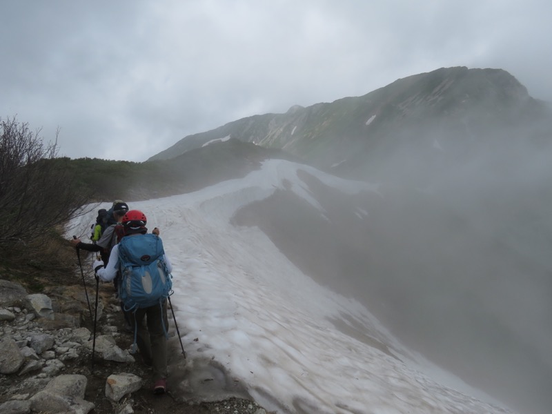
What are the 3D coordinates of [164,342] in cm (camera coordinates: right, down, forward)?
(-159, 193, 443)

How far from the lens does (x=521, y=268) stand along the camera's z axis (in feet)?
156

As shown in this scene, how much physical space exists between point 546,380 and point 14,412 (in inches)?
1731

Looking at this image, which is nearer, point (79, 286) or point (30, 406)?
point (30, 406)

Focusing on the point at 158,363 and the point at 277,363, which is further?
the point at 277,363

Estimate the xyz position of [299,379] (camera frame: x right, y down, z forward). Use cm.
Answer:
(43, 312, 564)

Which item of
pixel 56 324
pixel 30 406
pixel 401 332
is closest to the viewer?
pixel 30 406

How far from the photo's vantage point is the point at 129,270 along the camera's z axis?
415 cm

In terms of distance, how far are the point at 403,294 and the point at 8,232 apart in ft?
110

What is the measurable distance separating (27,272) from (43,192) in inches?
82.7

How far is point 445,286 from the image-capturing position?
38031mm

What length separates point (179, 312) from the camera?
21.8 ft

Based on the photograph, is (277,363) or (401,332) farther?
(401,332)

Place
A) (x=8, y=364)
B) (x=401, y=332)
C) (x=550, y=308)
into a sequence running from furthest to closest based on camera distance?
(x=550, y=308)
(x=401, y=332)
(x=8, y=364)

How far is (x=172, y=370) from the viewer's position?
4.61 meters

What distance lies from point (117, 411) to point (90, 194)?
48.0 feet

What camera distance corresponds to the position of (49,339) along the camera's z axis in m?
4.54

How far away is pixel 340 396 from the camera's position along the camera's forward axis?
5.89m

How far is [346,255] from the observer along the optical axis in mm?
33094

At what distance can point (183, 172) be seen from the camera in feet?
117

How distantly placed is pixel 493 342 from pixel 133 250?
40943 mm

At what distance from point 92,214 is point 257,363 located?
14.4m

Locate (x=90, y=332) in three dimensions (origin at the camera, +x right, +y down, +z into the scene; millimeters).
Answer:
(-3104, 2110, 5211)
